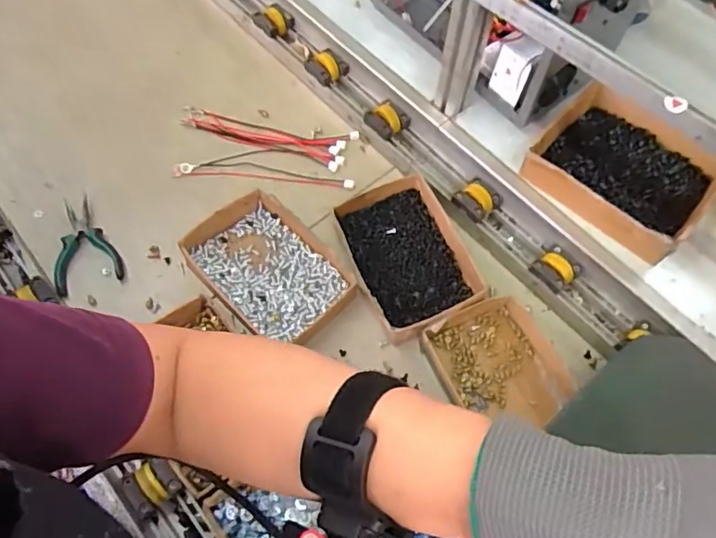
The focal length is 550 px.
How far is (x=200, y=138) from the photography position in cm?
90.8

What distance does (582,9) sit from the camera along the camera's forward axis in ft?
2.126

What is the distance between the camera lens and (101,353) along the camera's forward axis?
0.269 m

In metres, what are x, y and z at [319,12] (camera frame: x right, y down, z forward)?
(-0.065, -0.433, 0.938)

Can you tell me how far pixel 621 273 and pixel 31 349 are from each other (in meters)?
0.692

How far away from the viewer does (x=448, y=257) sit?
2.609 feet

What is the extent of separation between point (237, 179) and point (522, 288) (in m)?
0.463

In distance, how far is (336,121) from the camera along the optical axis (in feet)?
3.027

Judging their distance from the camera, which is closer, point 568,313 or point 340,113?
point 568,313

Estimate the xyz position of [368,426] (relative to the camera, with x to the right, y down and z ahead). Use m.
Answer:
(0.005, 0.068, 0.241)

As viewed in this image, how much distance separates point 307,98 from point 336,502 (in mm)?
806

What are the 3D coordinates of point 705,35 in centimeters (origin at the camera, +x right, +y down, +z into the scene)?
(57.7, -38.7, 92.1)

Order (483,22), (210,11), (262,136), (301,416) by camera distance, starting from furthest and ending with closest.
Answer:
(210,11)
(262,136)
(483,22)
(301,416)

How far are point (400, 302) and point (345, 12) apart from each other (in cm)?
51.5

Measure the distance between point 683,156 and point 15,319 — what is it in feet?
2.764

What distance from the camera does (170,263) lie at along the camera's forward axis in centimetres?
80.4

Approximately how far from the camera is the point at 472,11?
68.0 cm

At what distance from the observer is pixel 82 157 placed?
880 millimetres

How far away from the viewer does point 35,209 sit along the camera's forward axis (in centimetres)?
84.2

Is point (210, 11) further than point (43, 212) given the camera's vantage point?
Yes

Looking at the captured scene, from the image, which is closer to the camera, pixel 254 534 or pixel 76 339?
pixel 76 339

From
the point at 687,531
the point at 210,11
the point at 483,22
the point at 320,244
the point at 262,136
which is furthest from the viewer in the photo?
the point at 210,11

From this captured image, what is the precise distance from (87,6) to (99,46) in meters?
0.107
